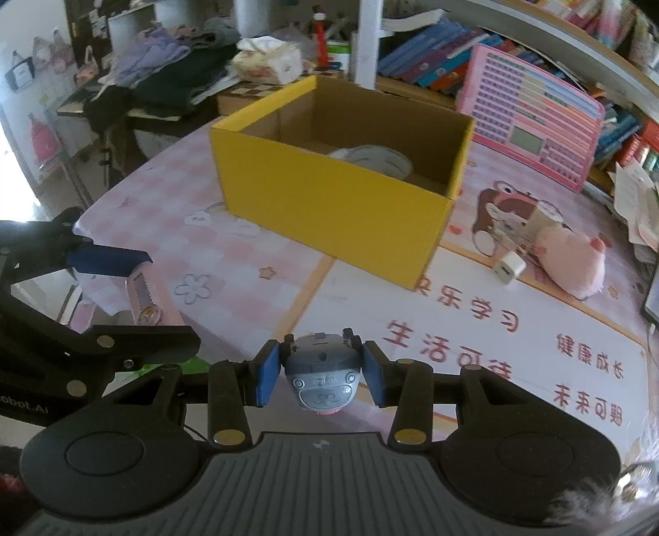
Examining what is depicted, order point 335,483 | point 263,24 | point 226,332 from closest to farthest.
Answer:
point 335,483, point 226,332, point 263,24

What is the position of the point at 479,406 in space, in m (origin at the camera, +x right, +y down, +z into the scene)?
(0.039, 0.032, 0.063)

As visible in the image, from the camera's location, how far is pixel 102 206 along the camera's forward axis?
0.376 m

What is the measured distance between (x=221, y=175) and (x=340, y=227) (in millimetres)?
147

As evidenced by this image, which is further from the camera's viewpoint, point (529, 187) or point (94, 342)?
point (529, 187)

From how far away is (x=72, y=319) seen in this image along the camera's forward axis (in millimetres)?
967

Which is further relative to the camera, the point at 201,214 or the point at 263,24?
the point at 263,24

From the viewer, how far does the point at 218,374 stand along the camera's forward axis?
8.9cm

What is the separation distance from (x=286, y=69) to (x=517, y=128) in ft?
1.583

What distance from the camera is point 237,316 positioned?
0.279m

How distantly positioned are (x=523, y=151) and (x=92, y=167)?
2.477m

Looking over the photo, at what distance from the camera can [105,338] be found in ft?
0.314

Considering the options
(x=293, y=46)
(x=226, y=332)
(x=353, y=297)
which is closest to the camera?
(x=226, y=332)

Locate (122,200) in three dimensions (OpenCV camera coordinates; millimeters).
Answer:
(-295, -110, 383)

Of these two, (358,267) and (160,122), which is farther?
(160,122)

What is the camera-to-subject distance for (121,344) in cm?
10.0

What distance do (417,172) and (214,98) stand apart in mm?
442

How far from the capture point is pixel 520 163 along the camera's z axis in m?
0.498

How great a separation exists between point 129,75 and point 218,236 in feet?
2.118

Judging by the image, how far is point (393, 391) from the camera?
9.4cm

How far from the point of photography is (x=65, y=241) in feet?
0.452

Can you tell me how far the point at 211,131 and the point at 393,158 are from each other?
233 mm

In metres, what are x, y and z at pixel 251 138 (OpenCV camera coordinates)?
(-0.063, -0.123, 0.256)
